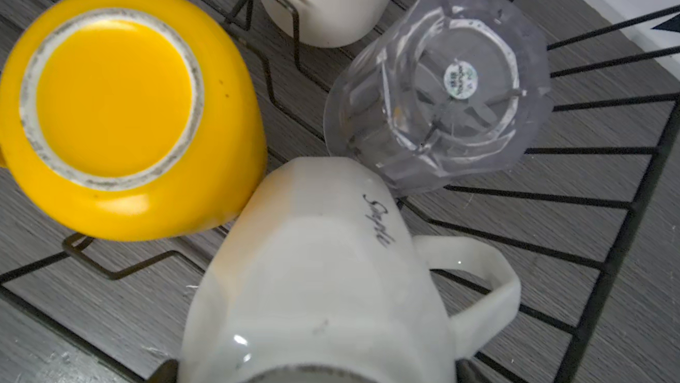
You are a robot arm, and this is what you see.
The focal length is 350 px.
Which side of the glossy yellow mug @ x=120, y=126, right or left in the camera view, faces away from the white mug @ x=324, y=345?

Left

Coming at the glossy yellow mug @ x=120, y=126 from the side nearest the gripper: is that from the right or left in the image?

Right

